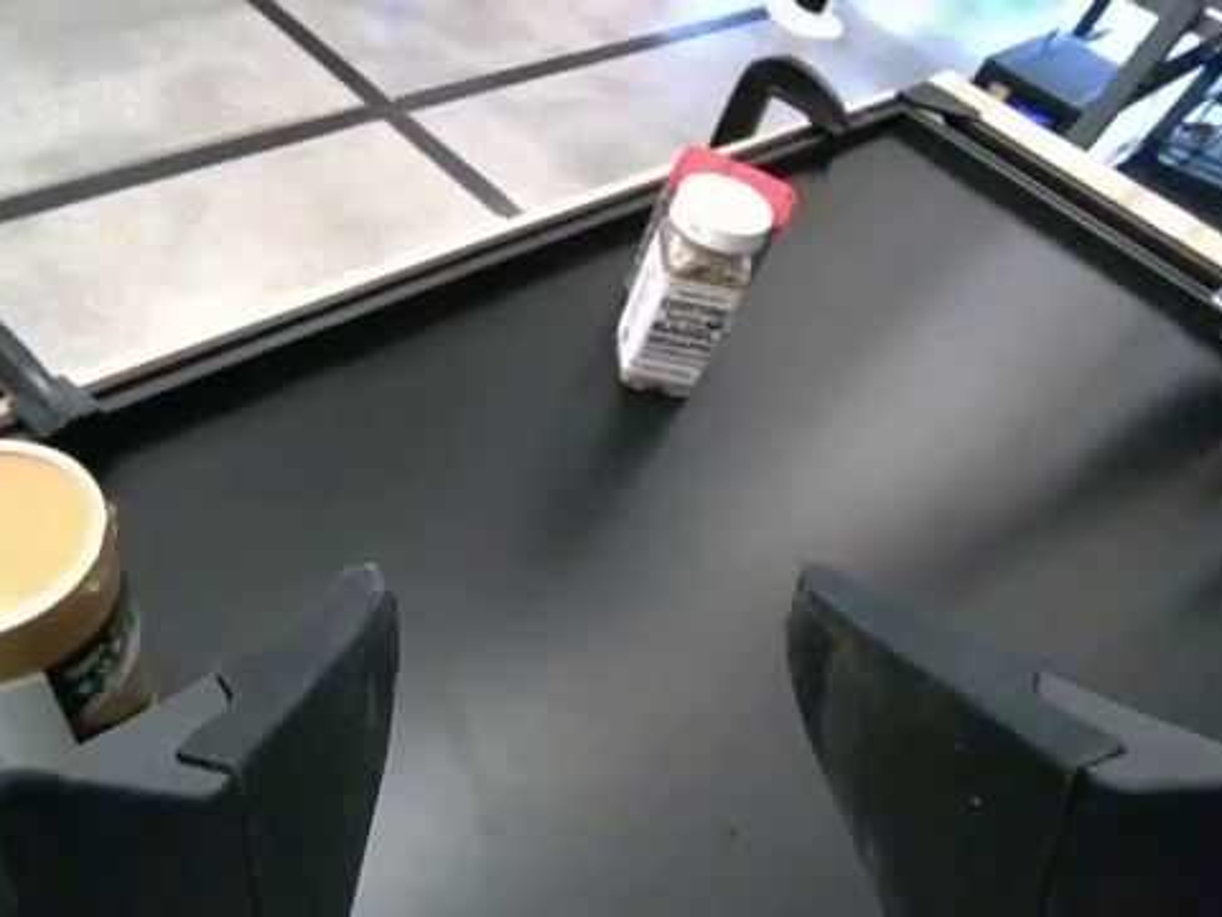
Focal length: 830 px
Q1. How long is it, the white-capped jar near 714,233? In centimeters, please.
A1. 10.9 cm

Q2. I'm about to grab the white-capped jar near 714,233. How wide is it? In centimeters, please.
A2. 5.0 cm

